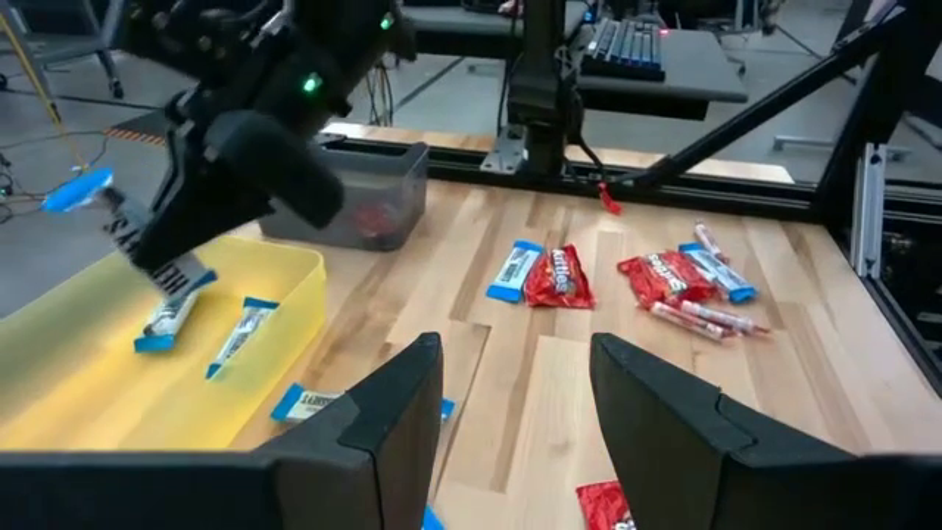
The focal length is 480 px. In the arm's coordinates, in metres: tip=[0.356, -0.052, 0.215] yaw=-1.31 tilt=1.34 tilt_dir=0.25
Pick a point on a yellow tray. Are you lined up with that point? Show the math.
Yellow tray: at (93, 396)
Where the gripper would land if lowered straight down: below the picture
Error right in the picture ≈ -0.299 m
Error up in the picture ≈ 0.170 m
Picture right, in the arm's axes = (cos(yaw), sin(yaw)) = (cos(-1.31), sin(-1.31)) = (0.258, -0.966)
Picture up, in the arm's axes = (-sin(yaw), cos(yaw)) = (0.966, 0.258)
Move = error right × picture right + error up × picture up = -0.299 × (0.258, -0.966) + 0.170 × (0.966, 0.258) = (0.087, 0.333) m
Target = tip + move = (0.356, -0.052) + (0.087, 0.333) = (0.443, 0.281) m
Distance to move = √(0.087² + 0.333²) = 0.344 m
Lined up (within 0.02 m)? 0.344 ≥ 0.02, so no
